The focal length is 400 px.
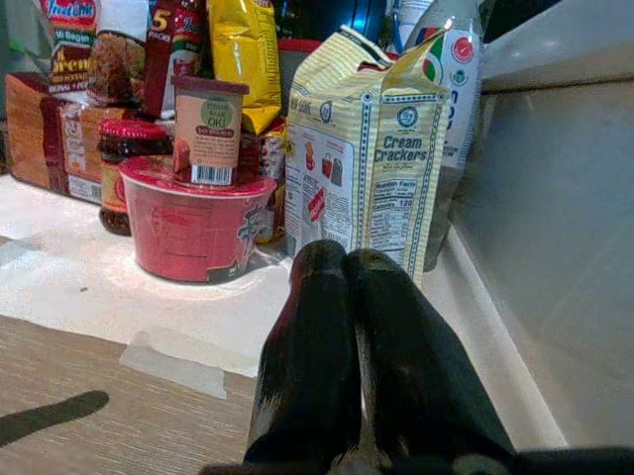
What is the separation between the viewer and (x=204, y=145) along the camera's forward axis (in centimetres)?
29.5

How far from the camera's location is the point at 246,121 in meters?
0.385

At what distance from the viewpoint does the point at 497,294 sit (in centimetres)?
30.5

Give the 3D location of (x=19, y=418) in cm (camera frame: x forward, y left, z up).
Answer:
(19.1, 14.2, -8.8)

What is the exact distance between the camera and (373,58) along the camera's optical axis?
1.147ft

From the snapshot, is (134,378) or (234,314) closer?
(134,378)

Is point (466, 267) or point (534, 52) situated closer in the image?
point (534, 52)

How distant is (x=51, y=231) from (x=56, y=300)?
0.440ft

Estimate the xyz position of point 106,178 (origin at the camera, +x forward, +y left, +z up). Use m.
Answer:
(0.387, 0.203, 0.053)

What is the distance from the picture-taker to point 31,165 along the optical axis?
47.2 cm

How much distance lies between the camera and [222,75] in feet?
1.300

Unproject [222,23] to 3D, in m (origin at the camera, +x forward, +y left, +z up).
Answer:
(0.380, 0.090, 0.201)

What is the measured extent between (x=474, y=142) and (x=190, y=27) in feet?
1.008

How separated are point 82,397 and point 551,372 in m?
0.246

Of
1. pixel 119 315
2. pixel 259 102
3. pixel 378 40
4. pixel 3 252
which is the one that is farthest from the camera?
pixel 378 40

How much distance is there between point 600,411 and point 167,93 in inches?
16.71

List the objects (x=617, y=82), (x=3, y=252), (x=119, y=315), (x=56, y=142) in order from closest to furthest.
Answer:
(x=617, y=82)
(x=119, y=315)
(x=3, y=252)
(x=56, y=142)

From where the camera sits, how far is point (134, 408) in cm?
20.6

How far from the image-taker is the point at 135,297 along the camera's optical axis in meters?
0.304

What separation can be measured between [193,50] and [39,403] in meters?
0.344

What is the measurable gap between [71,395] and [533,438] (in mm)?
236

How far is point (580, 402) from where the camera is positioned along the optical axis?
0.182 metres

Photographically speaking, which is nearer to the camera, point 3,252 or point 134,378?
point 134,378
